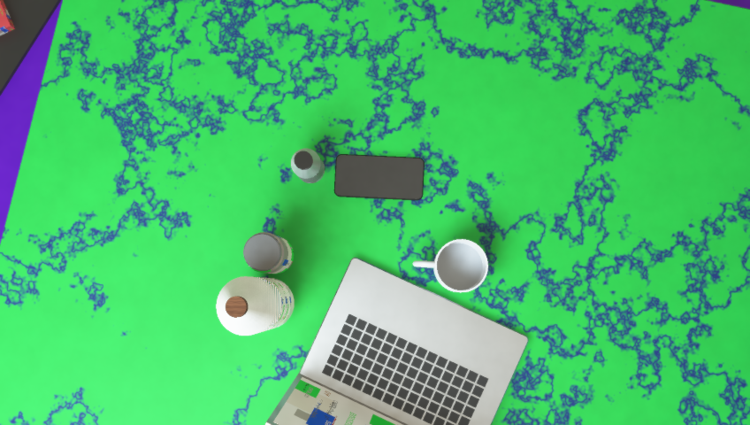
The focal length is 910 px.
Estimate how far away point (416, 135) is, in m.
1.609
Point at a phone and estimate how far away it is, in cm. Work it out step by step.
Position in the image: (378, 177)
Edge pixels: (335, 175), (423, 179)
Size in the image = √((423 - 335)² + (179 - 175)²) = 88 px
Physical size ≈ 15.3 cm
Distance = focal length × physical size / size in the image = 910 × 15.3 / 88 = 158.2 cm
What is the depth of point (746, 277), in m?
1.568
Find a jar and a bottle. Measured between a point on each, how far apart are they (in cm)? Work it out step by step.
Jar: at (268, 253), depth ≈ 144.8 cm
Bottle: at (254, 305), depth ≈ 131.8 cm
Gap in the image plane ≈ 6.8 cm
Depth gap = 144.8 - 131.8 = 13.0 cm
Total distance = √(gap in the image plane² + depth gap²) = √(6.8² + 13.0²) = 14.7 cm
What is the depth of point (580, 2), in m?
1.618
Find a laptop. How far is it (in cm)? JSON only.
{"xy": [400, 359], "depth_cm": 156.6}
